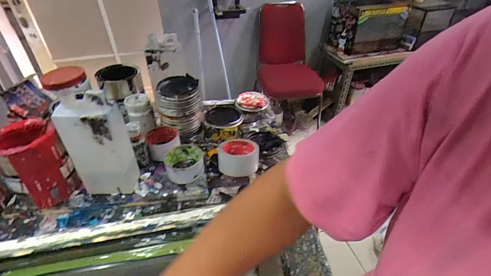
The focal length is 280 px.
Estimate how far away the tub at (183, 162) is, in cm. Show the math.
Edge pixels: (163, 162), (204, 162)
Physical size ≈ 9.1 cm
Apparent size = 204 − 163 = 41 px
Distance from the camera = focal length × physical size / apparent size = 280 × 9.1 / 41 = 62.1 cm
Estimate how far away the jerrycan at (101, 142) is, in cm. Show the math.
Edge pixels: (73, 92), (122, 193)
Physical size ≈ 21.5 cm
Apparent size = √((122 − 73)² + (193 − 92)²) = 112 px
Distance from the camera = focal length × physical size / apparent size = 280 × 21.5 / 112 = 53.8 cm
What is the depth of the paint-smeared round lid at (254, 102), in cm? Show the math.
Edge pixels: (234, 101), (269, 101)
Physical size ≈ 11.1 cm
Apparent size = 269 − 234 = 35 px
Distance from the camera = focal length × physical size / apparent size = 280 × 11.1 / 35 = 88.8 cm
